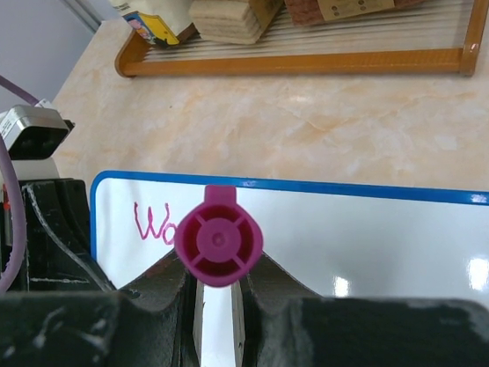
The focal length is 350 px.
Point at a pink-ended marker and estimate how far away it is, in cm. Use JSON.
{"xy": [218, 239], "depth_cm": 7.1}
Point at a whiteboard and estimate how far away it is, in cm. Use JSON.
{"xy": [363, 241], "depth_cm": 16.8}
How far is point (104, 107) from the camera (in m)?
0.586
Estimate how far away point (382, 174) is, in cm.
31.3
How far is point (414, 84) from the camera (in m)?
0.338
